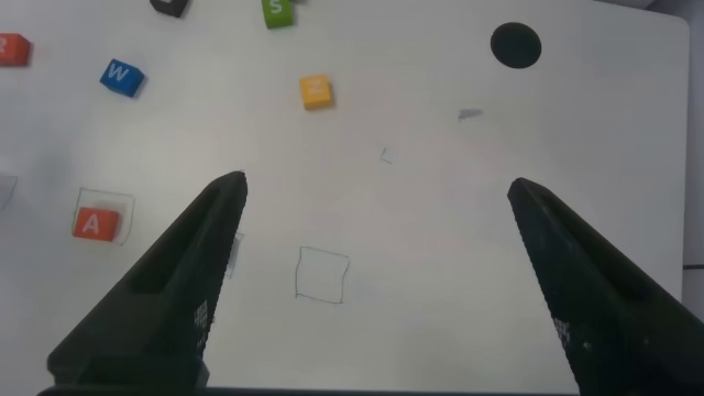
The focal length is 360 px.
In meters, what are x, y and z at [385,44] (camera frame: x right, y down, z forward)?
(0.041, -0.177, 0.401)

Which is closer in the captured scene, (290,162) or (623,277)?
(623,277)

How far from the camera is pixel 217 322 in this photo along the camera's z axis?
0.34 m

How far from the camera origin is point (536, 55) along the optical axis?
404 mm

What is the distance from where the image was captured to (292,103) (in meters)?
0.38

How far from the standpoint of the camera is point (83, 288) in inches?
13.47

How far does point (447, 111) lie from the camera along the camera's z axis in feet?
1.27

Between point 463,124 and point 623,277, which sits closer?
point 623,277

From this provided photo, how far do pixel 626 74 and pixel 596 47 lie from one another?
0.04 metres

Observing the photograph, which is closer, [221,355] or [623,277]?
[623,277]

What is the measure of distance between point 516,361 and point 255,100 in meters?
0.37

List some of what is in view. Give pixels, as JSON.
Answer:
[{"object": "orange-red block", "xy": [13, 50]}]

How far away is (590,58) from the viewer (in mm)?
406

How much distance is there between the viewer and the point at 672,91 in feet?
1.32

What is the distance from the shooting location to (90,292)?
34.2 cm

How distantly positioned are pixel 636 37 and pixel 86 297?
2.160 feet

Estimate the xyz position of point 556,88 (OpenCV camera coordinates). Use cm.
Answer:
(23.2, -12.7, 39.8)

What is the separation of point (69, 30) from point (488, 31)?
0.47 m
